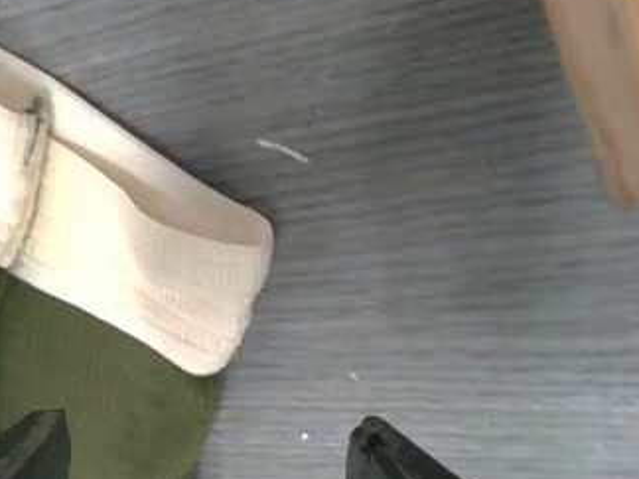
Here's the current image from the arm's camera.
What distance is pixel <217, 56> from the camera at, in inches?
That's 5.9 inches.
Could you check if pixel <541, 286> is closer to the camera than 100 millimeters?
no
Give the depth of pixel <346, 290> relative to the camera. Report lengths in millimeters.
167 millimeters or so.
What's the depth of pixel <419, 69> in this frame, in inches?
Estimated at 5.6 inches.
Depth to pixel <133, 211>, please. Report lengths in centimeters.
The camera is 16.0 centimeters from pixel <133, 211>.
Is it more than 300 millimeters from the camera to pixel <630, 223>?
no
